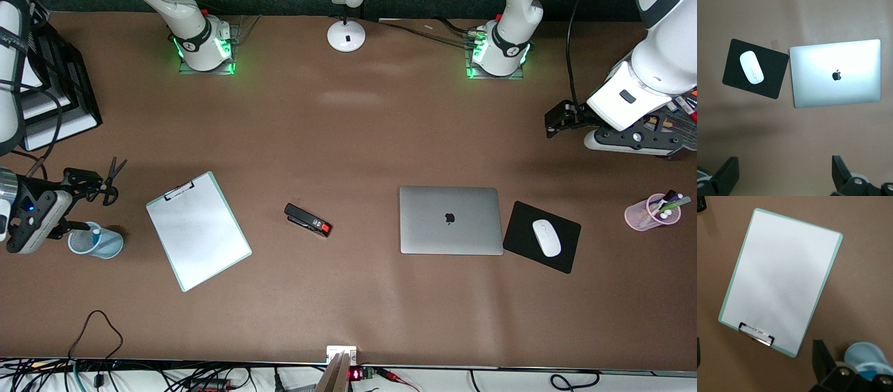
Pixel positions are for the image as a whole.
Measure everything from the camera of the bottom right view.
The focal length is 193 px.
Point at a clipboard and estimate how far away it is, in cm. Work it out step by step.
Location: (782, 284)
Edge pixels: (759, 341), (799, 220)
Apparent size = √((799 − 759)² + (341 − 220)²) = 127 px
Real size ≈ 30.8 cm
Depth = focal length × real size / apparent size = 193 × 30.8 / 127 = 46.8 cm
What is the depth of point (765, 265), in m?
0.47
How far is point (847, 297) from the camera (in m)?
0.42
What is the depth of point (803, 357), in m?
0.45
